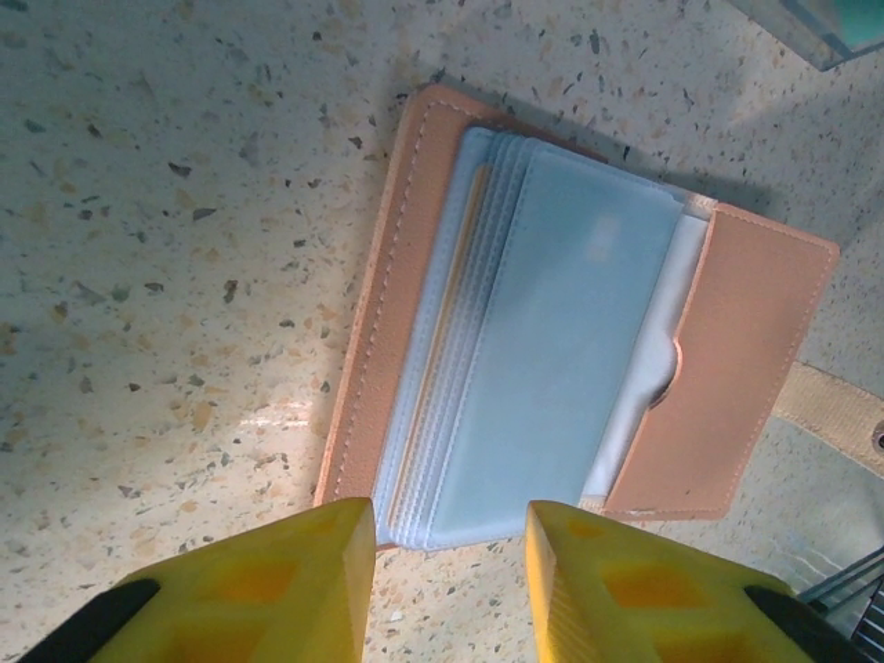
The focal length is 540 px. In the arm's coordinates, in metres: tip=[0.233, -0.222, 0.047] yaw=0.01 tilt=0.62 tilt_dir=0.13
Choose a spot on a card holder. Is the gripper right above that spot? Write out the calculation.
Card holder: pixel (743, 318)
Going straight down, the gripper lands at: (367, 443)
Offset right in the picture ~ 0.123 m
Offset up in the picture ~ 0.006 m
Picture right, in the arm's axes = (cos(yaw), sin(yaw)) = (cos(0.01), sin(0.01)) = (1.000, 0.010)
Picture up, in the arm's axes = (-sin(yaw), cos(yaw)) = (-0.010, 1.000)
Move = offset right * picture right + offset up * picture up = 0.123 * (1.000, 0.010) + 0.006 * (-0.010, 1.000) = (0.123, 0.007) m
Target = tip + move = (0.233, -0.222) + (0.123, 0.007) = (0.356, -0.215) m
Distance to move = sqrt(0.123**2 + 0.007**2) = 0.123 m
Lined up (within 0.02 m)? 0.123 >= 0.02, so no
